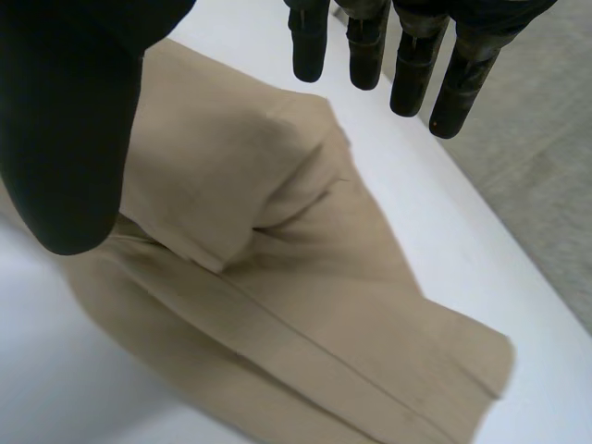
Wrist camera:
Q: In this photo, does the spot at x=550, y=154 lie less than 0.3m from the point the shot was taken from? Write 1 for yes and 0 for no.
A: 0
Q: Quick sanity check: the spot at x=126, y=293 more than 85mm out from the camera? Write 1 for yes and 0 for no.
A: 1
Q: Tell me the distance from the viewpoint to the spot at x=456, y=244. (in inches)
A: The spot at x=456, y=244 sits about 19in away.
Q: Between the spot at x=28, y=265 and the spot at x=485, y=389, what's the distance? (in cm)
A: That's roughly 35cm.
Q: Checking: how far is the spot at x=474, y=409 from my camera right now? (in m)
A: That's 0.29m.
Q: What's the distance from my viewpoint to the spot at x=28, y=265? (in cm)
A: The depth is 19cm.
